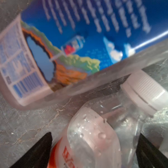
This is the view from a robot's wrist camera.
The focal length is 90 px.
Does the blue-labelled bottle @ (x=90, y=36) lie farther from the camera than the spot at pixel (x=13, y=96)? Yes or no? No
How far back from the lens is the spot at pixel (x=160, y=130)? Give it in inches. 4.0 inches
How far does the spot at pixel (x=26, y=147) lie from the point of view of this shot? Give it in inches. 7.9 inches
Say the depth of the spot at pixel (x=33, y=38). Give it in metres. 0.052 metres
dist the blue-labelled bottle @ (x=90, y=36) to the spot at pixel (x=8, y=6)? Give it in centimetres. 15.9 centimetres
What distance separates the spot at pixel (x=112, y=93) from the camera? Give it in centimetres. 11.2 centimetres
